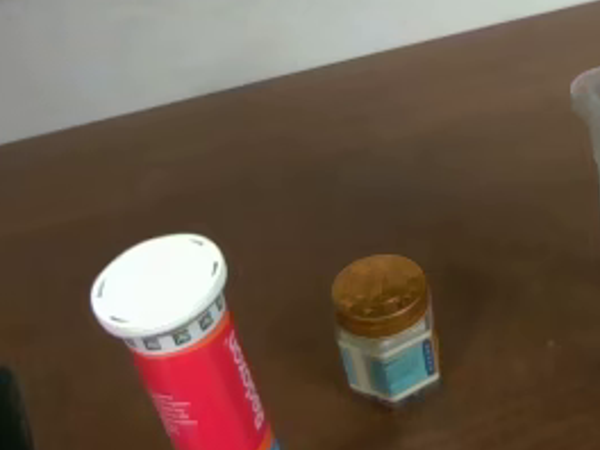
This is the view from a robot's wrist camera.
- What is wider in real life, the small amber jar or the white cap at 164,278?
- the small amber jar
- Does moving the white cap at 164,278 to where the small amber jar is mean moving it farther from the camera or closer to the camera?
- farther
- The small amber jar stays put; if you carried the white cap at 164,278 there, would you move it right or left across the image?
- right
